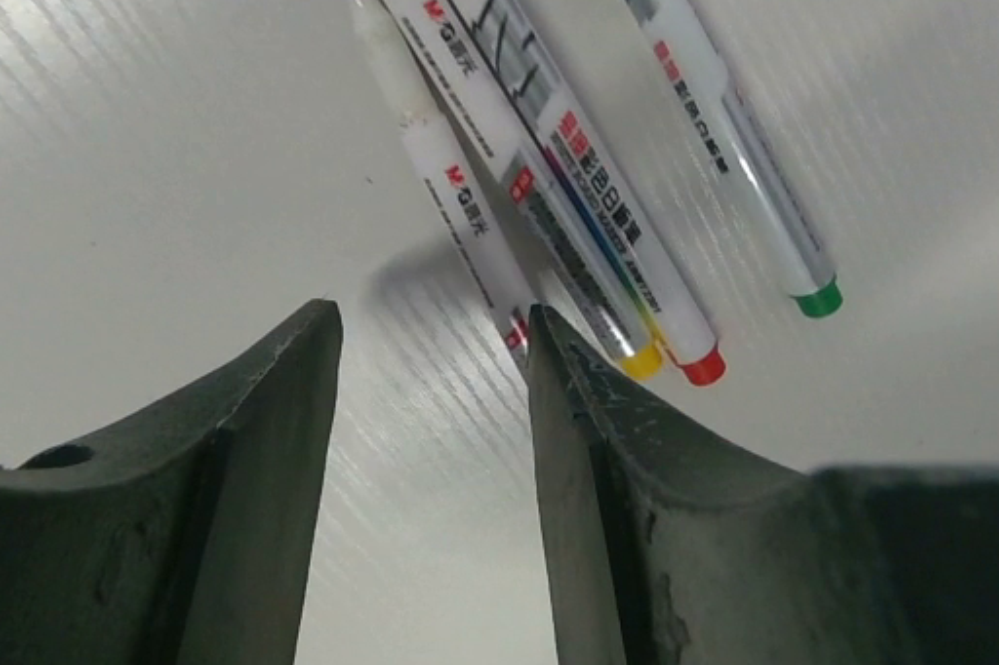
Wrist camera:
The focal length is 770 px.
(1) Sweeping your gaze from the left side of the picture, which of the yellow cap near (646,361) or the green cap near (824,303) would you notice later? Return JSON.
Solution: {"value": "the green cap"}
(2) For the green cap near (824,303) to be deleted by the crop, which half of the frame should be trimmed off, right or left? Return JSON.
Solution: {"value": "right"}
